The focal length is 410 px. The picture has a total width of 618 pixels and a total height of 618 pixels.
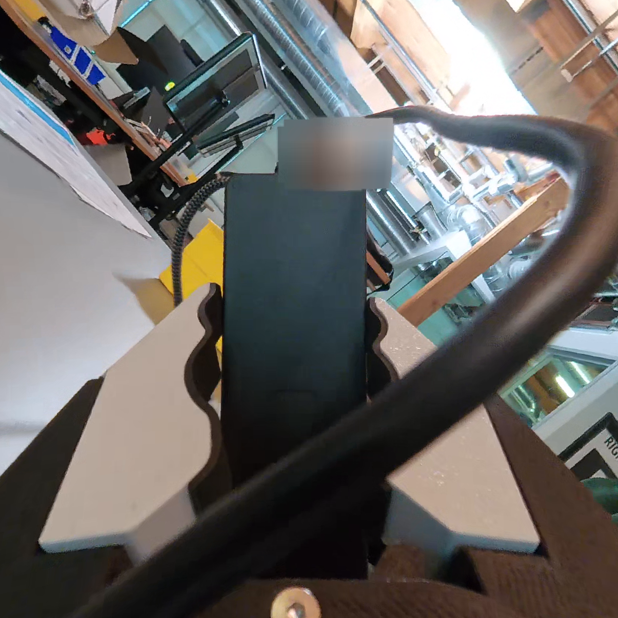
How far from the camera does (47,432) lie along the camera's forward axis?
0.077m

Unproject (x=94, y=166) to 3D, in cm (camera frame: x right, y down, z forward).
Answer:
(-36.9, -23.6, 71.4)

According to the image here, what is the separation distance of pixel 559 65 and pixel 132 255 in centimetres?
294.9

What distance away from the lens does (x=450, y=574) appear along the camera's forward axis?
0.063 metres

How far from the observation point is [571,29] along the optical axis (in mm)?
2980

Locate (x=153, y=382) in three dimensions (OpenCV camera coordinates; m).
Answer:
(-0.035, 0.017, 0.090)

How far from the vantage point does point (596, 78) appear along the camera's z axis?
303.3cm

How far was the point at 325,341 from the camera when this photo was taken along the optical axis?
0.413ft

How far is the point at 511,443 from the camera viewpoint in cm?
7.7

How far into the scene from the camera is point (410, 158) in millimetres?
4776

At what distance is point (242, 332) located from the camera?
0.410 feet

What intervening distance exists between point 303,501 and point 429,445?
0.62 inches

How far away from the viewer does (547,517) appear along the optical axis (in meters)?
0.064

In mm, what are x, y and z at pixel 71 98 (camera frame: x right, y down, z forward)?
(-1356, -1173, 2396)
